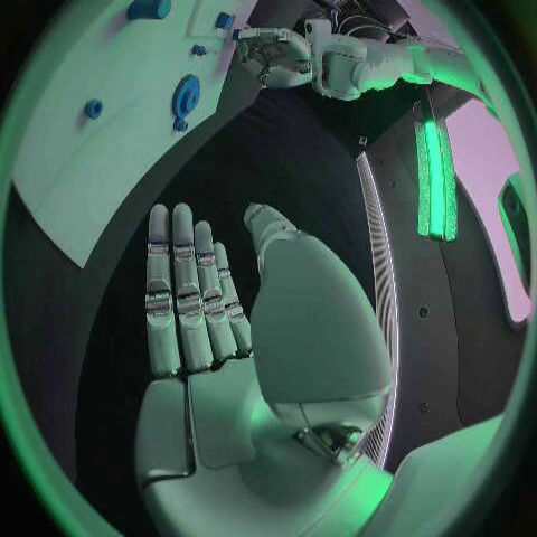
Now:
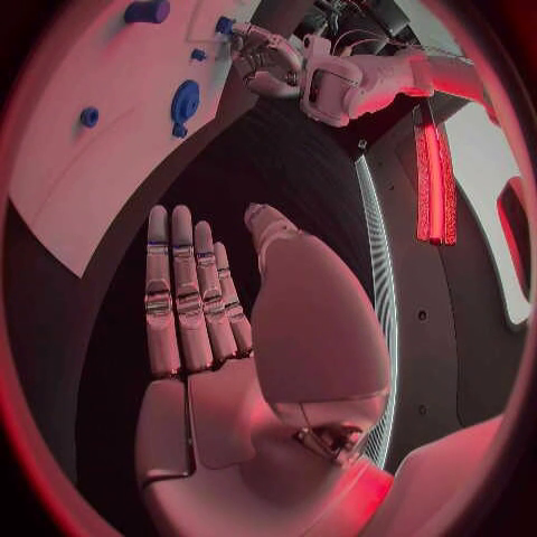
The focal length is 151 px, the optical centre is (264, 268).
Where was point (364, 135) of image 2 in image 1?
[364, 133]
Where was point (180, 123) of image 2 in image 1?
[181, 117]
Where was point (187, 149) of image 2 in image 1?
[187, 144]
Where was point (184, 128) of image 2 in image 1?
[184, 122]
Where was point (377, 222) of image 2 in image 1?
[378, 219]
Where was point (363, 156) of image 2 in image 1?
[363, 153]
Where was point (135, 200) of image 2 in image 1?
[136, 195]
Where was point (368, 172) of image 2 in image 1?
[369, 170]
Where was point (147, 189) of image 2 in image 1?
[147, 184]
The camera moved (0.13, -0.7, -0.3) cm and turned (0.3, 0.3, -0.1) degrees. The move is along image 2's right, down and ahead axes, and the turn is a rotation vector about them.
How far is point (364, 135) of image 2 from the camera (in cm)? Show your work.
In image 1: (364, 133)
Lens distortion: too large to triangulate
Depth ≈ 196.5 cm
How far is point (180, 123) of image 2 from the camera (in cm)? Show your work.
In image 1: (181, 117)
Lens distortion: too large to triangulate
Depth ≈ 18.2 cm
